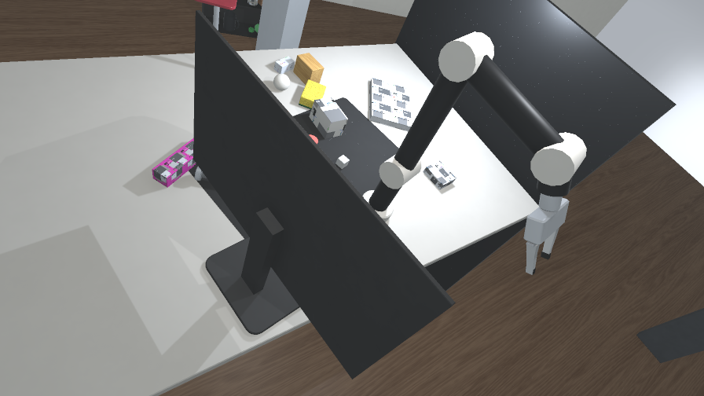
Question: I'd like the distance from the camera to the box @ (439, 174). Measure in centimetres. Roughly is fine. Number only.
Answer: 133

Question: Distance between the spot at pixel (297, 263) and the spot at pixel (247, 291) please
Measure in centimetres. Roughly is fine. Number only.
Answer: 24

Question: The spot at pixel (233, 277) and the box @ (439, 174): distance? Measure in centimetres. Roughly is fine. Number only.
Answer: 76

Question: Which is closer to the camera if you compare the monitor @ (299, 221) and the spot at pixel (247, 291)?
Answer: monitor @ (299, 221)

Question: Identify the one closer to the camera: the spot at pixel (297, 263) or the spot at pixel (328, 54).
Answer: spot at pixel (297, 263)

